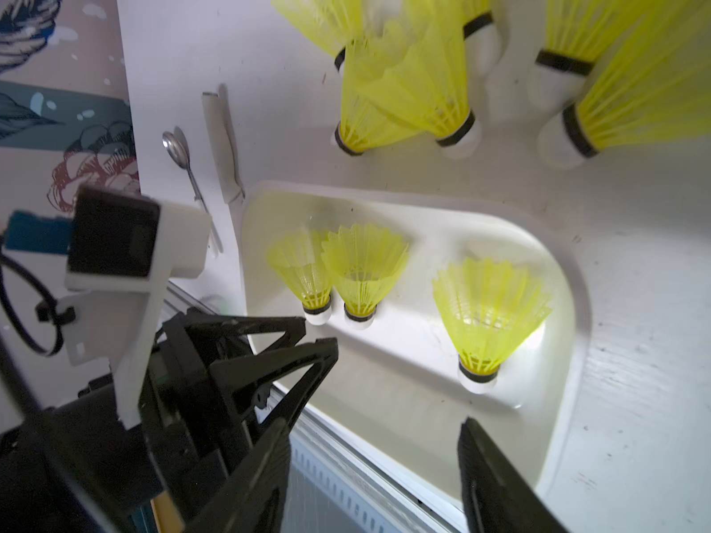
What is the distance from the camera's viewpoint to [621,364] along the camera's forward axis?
0.525 ft

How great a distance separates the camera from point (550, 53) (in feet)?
0.463

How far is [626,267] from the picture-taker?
0.494ft

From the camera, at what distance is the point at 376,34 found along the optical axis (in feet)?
0.681

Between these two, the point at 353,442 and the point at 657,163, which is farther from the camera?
the point at 353,442

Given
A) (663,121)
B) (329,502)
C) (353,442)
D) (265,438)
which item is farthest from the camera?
(329,502)

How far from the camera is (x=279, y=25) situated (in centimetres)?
26.5

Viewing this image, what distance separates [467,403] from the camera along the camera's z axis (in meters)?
0.214

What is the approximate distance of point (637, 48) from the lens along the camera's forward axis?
0.392ft

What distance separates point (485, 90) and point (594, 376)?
17.0 centimetres

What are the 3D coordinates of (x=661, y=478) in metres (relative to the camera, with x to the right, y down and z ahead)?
(0.170, 0.110, 0.159)

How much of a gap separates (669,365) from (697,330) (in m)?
0.021

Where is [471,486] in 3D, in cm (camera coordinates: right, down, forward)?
(3.4, 6.1, 8.7)

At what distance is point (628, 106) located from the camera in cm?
12.2

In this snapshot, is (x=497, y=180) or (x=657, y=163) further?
(x=497, y=180)

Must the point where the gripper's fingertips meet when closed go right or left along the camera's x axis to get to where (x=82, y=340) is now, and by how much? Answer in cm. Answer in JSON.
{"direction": "left", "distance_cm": 11.9}

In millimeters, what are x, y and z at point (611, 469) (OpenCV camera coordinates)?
(154, 113, 173)

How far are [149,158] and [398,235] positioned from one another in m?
0.464

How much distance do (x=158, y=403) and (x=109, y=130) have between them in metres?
0.581

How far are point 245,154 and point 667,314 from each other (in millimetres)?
360

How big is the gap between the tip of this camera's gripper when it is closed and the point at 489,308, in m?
0.116

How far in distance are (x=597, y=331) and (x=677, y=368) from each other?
0.036 metres

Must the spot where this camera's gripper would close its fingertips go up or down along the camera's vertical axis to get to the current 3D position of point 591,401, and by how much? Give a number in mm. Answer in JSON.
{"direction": "down", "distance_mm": 25}

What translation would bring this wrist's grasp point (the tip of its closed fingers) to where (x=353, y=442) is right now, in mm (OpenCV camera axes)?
(-7, 120, 215)

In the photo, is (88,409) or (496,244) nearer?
(88,409)

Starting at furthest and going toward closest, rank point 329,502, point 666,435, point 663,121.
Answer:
point 329,502, point 666,435, point 663,121

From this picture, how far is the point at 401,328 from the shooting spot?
243 mm
